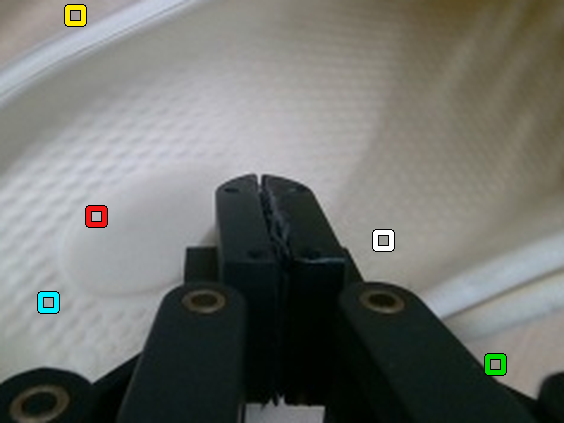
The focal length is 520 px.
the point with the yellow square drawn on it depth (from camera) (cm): 14.2
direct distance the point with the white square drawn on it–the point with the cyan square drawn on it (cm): 9.6
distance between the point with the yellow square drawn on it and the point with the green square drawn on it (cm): 16.0
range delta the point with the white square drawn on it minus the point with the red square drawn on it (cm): 3.9
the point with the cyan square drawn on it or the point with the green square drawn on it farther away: point with the green square drawn on it
